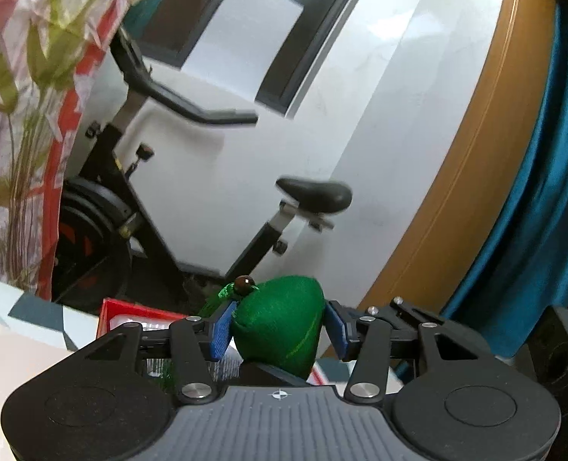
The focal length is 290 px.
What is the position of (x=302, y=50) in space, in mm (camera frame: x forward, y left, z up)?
(1065, -80, 789)

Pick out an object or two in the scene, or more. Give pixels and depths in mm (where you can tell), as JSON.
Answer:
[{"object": "teal curtain", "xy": [545, 172]}, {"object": "exercise bike", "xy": [141, 210], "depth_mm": 761}, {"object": "red box", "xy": [133, 317]}, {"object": "green stuffed pouch", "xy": [281, 325], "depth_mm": 126}]

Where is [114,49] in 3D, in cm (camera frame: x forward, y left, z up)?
(49.3, 40.6, 44.2)

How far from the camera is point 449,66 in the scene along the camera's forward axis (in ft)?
2.286

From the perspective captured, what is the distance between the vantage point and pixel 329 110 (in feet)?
3.506

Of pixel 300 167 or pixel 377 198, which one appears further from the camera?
pixel 300 167

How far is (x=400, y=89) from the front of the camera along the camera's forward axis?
916 millimetres

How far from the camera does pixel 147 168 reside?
95.5 cm

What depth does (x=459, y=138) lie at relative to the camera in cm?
62.3

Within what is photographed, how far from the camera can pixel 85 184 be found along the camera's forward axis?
0.661 meters

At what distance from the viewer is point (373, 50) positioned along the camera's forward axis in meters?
0.998

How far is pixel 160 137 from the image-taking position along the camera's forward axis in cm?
93.5

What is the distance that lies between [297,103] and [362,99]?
28.1cm

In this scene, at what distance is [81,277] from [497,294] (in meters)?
1.285

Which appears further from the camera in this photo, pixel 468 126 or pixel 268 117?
pixel 268 117

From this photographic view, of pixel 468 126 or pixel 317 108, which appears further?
pixel 317 108

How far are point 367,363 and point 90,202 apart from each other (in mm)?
848

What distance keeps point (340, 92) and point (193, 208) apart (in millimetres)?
747
